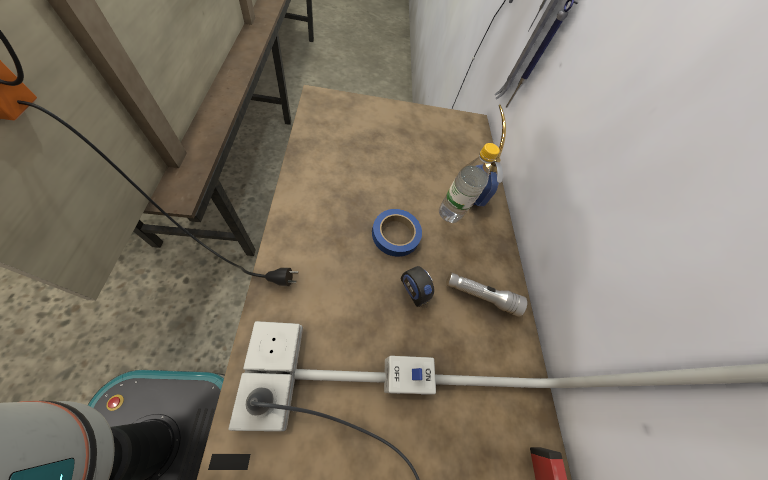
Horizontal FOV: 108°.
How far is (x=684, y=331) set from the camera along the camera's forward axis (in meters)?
0.344

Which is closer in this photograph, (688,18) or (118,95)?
(688,18)

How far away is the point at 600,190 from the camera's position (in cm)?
48.1

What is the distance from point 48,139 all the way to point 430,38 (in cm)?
203.9

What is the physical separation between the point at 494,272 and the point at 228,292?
126.6 cm

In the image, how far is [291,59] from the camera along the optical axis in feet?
7.712

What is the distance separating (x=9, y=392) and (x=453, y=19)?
2496mm

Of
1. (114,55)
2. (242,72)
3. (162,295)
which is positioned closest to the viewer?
(114,55)

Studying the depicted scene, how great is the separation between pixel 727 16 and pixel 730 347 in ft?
1.262

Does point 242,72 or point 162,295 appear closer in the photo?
point 242,72

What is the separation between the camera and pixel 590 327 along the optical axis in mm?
474

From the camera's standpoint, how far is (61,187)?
59.6cm

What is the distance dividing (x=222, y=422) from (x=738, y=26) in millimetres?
855

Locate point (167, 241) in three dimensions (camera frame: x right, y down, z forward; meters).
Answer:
(-1.119, 0.008, 1.449)

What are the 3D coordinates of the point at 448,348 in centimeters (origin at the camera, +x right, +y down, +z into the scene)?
(12.6, 21.2, 54.8)

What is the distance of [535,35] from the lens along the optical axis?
2.232ft

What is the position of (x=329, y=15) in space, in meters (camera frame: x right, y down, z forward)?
(-0.543, -2.235, 2.791)

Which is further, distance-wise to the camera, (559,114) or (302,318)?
(559,114)

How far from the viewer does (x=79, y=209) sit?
640mm

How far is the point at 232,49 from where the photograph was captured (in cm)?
127.7

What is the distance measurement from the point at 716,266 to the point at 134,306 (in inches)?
71.66

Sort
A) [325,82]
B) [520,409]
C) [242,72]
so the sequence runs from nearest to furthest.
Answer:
1. [520,409]
2. [242,72]
3. [325,82]

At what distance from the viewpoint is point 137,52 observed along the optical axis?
75.8cm
